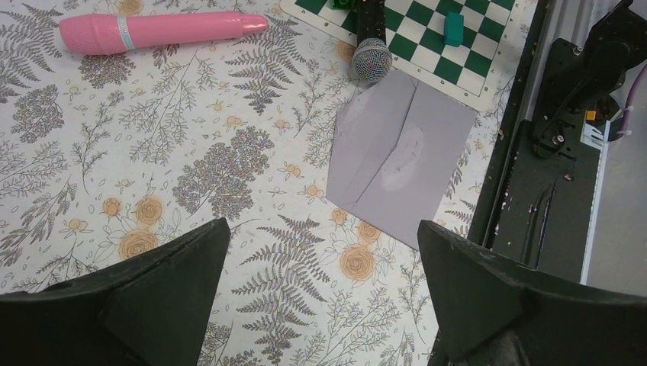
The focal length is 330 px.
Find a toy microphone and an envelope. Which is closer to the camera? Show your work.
Toy microphone: at (95, 33), depth ≈ 37.1 cm
Envelope: at (403, 127), depth ≈ 43.3 cm
Comparison: 37.1 < 43.3
Answer: toy microphone
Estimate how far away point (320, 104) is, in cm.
42.8
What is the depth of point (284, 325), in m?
0.34
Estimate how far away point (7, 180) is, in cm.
34.7
